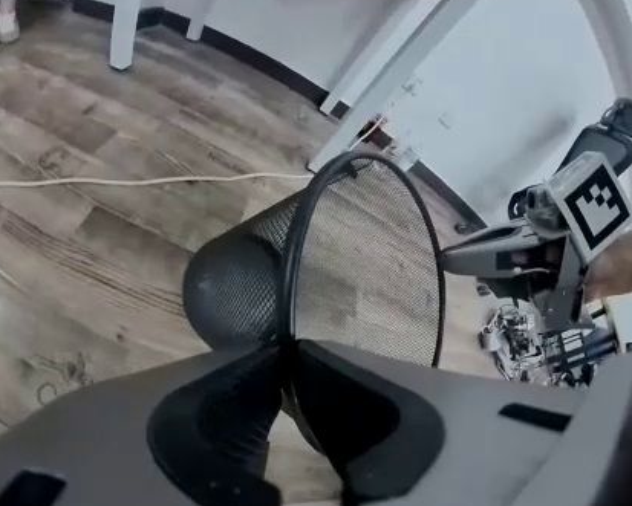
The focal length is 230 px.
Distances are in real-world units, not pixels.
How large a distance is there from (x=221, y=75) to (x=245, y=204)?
0.653m

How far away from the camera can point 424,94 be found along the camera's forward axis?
0.925 m

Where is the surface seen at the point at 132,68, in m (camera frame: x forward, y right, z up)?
(0.474, -0.590, 0.605)

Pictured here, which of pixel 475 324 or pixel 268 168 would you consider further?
pixel 475 324

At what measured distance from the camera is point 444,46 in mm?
728

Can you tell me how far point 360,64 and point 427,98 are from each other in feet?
1.229

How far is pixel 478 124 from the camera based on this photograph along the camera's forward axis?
997mm

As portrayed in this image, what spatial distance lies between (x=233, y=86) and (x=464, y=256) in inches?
36.77

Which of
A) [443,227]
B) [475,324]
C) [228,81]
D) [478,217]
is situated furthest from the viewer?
[478,217]

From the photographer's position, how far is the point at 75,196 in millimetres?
287

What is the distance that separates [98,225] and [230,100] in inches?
24.35

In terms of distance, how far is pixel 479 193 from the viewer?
4.457ft

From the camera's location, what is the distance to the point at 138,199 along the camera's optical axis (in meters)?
0.366

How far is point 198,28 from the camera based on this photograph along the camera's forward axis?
68.8cm

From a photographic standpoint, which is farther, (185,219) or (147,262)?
(185,219)

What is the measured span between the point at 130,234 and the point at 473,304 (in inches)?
51.77

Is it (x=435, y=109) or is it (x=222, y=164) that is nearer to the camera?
(x=222, y=164)

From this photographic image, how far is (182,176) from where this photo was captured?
44.5 centimetres

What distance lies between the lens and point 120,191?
13.64 inches

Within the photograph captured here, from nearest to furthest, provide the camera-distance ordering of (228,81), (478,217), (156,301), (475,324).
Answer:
(156,301) < (228,81) < (475,324) < (478,217)

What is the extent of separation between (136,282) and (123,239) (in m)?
0.085

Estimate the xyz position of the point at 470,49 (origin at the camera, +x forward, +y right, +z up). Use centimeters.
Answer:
(71.1, 71.8, 86.7)

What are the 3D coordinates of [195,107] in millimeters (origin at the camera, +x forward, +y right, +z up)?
(557, -358, 439)
